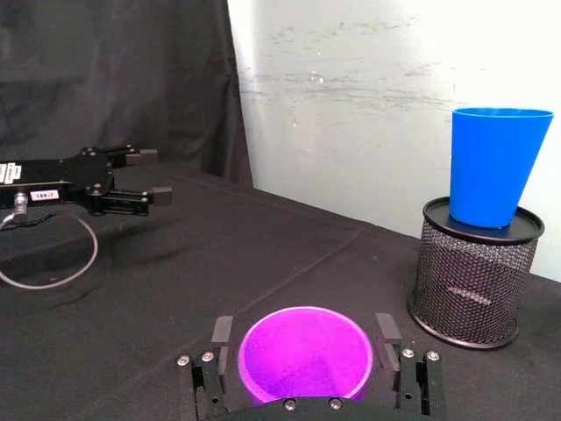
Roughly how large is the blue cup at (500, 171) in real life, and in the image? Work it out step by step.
Actual size ≈ 9.3 cm
Opposite edges: (499, 227), (502, 107)
Size in pixels = √((502 − 499)² + (227 − 107)²) = 120 px
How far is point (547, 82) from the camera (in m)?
0.54
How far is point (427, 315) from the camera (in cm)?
28.6
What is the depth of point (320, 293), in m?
0.34
